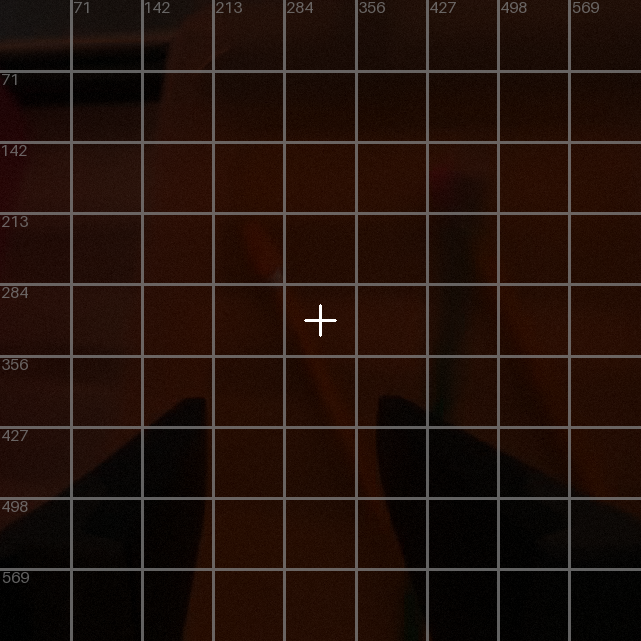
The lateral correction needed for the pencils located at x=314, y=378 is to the right.
